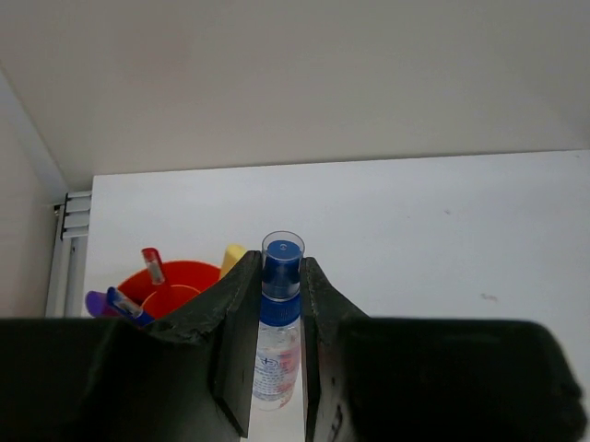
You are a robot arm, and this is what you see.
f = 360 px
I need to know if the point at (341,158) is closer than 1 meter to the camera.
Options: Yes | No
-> Yes
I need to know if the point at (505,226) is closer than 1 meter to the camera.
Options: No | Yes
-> Yes
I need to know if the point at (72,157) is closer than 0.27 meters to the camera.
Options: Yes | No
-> No
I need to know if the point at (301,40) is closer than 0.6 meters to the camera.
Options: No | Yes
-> Yes
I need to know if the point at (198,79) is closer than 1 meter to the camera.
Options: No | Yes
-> Yes
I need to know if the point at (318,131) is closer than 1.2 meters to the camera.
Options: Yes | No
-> Yes
